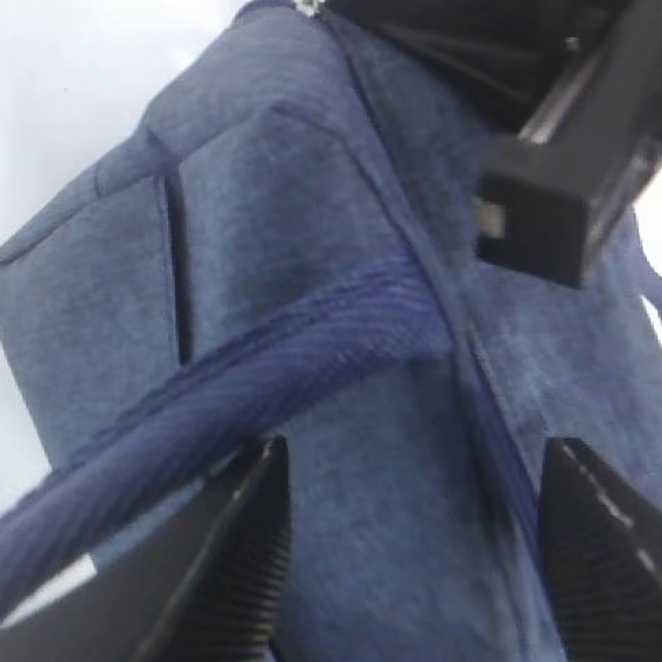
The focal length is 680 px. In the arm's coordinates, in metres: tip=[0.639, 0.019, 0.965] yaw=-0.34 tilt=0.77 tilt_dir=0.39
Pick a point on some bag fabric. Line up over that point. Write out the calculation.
Bag fabric: pixel (378, 415)
Going straight down, the gripper lands at: (394, 482)
Offset right in the image ≈ -0.002 m
Offset up in the image ≈ 0.012 m
Image right, in the arm's axes = (cos(yaw), sin(yaw)) = (cos(-0.34), sin(-0.34)) = (0.943, -0.333)
Image up, in the arm's axes = (-sin(yaw), cos(yaw)) = (0.333, 0.943)
Move = offset right · image right + offset up · image up = -0.002 · (0.943, -0.333) + 0.012 · (0.333, 0.943) = (0.002, 0.012) m
Goal = tip + move = (0.639, 0.019) + (0.002, 0.012) = (0.641, 0.031) m
Length of the move = √(0.002² + 0.012²) = 0.012 m
Lined up before moving (within 0.02 m)? 0.012 < 0.02, so yes
